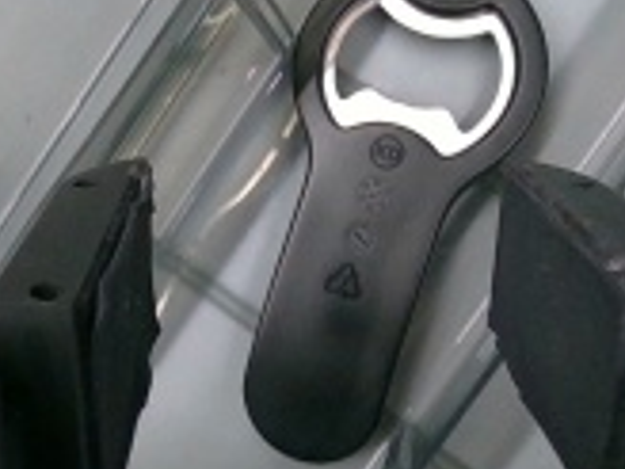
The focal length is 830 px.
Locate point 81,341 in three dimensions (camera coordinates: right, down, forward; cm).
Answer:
(-2.2, 1.0, 7.6)

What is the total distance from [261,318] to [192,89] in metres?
0.049

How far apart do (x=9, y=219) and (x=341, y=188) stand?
0.211ft

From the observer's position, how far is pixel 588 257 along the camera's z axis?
87 millimetres

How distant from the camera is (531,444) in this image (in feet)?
0.502

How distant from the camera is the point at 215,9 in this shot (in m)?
0.166

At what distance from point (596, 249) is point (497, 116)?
0.221 feet

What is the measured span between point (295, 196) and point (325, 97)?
2.1 cm

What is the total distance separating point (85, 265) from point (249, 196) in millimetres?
84

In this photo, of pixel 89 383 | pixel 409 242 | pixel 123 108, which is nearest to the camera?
pixel 89 383

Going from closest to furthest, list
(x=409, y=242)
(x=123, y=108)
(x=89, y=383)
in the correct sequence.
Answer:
(x=89, y=383)
(x=409, y=242)
(x=123, y=108)

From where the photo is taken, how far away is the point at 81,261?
8.2cm

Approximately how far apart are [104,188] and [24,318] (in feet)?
0.092

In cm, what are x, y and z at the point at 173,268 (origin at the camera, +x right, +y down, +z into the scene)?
(-2.8, 0.7, 16.6)

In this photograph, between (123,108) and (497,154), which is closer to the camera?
(497,154)

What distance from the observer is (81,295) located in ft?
0.254

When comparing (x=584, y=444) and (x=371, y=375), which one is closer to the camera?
(x=584, y=444)

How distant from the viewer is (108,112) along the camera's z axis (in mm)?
169

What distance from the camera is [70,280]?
0.079 metres

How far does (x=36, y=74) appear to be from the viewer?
0.173 metres

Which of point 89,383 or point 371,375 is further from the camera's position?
point 371,375

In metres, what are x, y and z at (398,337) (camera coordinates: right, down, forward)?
(0.015, 0.018, 0.147)

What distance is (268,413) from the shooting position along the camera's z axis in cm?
15.1
